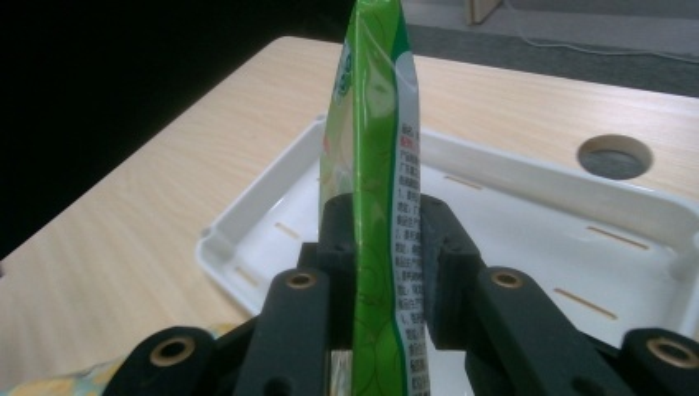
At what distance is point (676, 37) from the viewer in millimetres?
1161

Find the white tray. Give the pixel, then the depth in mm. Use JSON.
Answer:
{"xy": [249, 223], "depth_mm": 348}

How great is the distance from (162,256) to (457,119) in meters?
0.340

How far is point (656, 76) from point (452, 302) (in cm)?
144.5

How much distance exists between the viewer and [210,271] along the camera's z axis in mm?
295

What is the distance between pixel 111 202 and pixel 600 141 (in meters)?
0.560

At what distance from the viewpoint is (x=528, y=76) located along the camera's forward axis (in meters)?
0.365

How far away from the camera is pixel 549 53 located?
1317mm

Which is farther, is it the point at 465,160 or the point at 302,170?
the point at 302,170

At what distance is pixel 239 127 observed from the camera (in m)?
0.482

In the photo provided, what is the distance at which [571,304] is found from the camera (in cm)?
22.7

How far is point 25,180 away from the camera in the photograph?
559 millimetres

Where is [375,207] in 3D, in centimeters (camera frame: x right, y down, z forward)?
(0.6, 0.2, 8.1)

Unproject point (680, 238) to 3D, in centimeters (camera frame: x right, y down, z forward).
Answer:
(20.3, 2.4, 21.7)

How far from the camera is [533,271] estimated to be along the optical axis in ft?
0.808

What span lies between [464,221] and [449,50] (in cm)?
144.3

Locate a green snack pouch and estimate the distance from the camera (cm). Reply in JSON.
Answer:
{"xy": [375, 99], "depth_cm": 8.5}

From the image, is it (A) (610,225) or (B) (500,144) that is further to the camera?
(B) (500,144)

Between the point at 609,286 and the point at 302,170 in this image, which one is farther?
the point at 302,170
